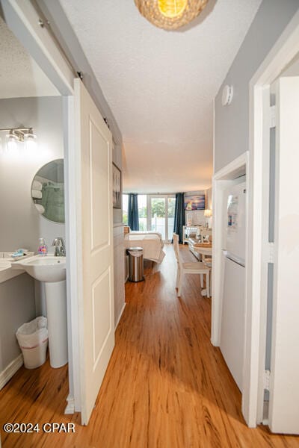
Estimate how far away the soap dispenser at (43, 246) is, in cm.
173.6
